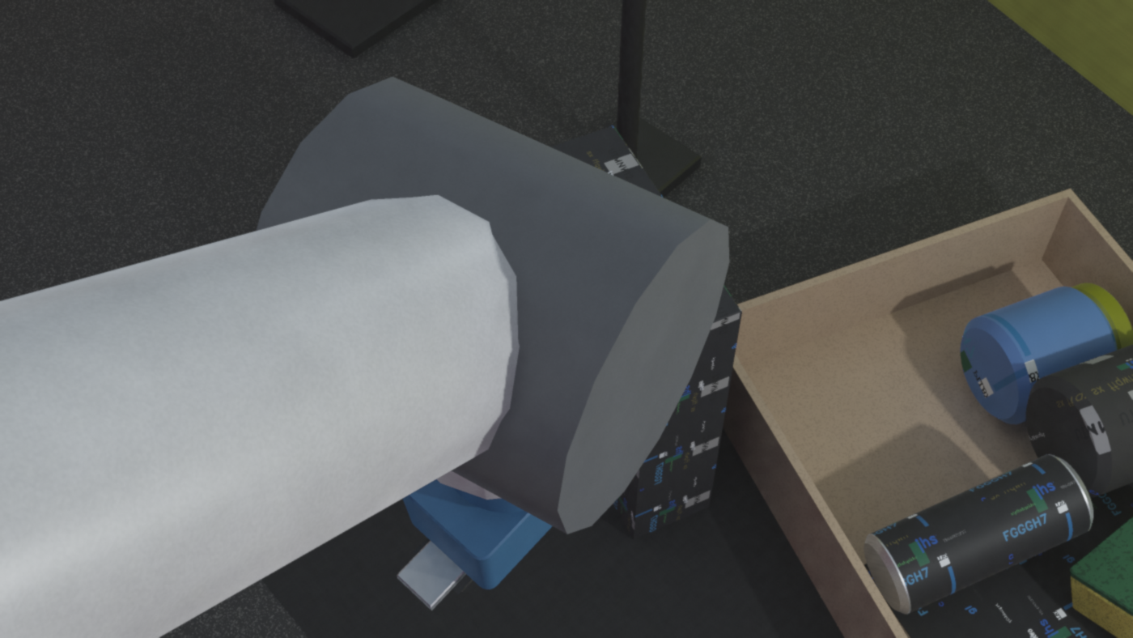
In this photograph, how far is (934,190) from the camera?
3.711 feet

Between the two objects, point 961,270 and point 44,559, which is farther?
point 961,270

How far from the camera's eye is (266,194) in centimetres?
112.7

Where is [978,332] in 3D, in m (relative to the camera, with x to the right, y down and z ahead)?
(0.283, 0.009, 0.968)

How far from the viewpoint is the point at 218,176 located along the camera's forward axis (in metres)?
1.139

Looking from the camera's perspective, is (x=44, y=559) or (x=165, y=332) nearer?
(x=44, y=559)

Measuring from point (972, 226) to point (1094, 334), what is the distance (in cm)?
11.7

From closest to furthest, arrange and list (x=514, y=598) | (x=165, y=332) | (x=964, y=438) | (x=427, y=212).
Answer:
1. (x=165, y=332)
2. (x=427, y=212)
3. (x=514, y=598)
4. (x=964, y=438)

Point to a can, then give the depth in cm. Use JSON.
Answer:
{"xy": [978, 533], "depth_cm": 85.3}

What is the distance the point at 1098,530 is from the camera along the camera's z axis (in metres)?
0.920

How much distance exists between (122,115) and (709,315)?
3.072 ft

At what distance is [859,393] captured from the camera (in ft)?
3.312

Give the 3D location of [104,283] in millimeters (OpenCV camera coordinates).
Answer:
(-78, -6, 238)

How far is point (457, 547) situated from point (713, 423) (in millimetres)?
433

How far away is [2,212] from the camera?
1115 millimetres

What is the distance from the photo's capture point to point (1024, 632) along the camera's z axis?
2.879ft

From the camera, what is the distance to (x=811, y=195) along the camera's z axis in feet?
3.700

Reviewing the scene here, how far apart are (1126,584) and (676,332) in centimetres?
62.1
